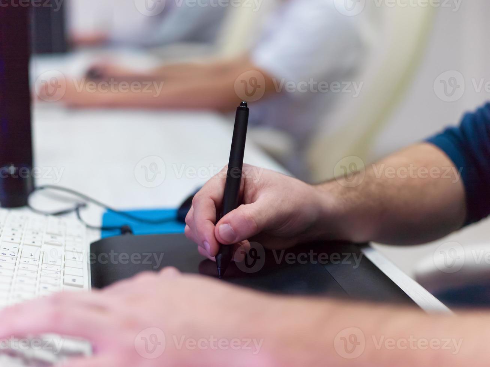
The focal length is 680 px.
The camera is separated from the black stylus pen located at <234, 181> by 0.56 metres.
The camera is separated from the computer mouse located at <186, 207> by 0.66 metres.
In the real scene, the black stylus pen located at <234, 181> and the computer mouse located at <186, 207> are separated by 0.12 metres, point to point.
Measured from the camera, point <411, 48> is 0.92 metres away.
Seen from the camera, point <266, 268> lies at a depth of 0.55 metres.
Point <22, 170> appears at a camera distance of 0.67 metres.
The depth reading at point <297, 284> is 0.52 metres.
